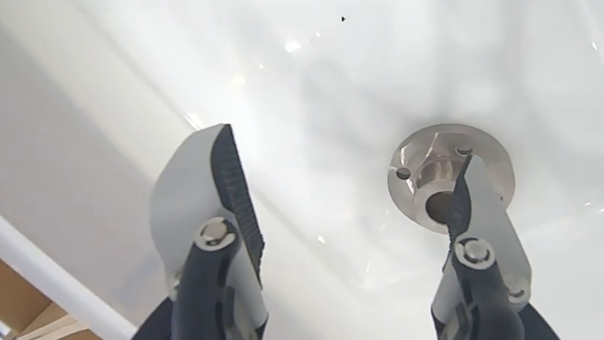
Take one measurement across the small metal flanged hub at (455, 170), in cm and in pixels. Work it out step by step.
Physical span ≈ 5.3 cm
Endpoints: (392, 199), (504, 149)
Span in the image = √((504 − 392)² + (199 − 149)²) = 123 px
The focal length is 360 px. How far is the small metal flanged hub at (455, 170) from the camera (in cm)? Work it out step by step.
Depth = focal length × physical span ÷ span in the image = 360 × 5.3 ÷ 123 = 15.5 cm
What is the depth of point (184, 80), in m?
0.179
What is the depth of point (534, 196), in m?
0.161
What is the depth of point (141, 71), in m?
0.183
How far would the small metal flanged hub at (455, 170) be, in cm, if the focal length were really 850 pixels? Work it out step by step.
Depth = focal length × physical span ÷ span in the image = 850 × 5.3 ÷ 123 = 36.6 cm
